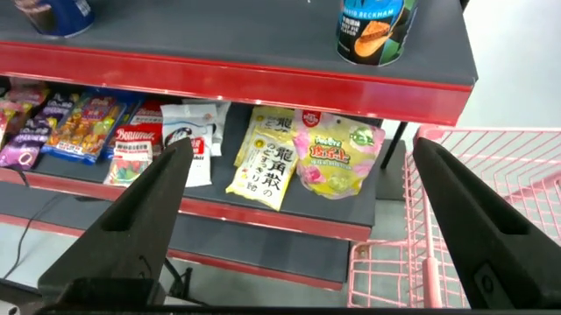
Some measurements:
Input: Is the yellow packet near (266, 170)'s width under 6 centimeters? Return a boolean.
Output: False
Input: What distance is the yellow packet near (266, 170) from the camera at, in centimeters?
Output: It's about 66.0 centimeters away.
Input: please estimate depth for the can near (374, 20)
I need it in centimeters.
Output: About 22.0 centimeters.
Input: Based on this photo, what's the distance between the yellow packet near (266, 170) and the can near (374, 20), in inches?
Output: They're about 18.5 inches apart.
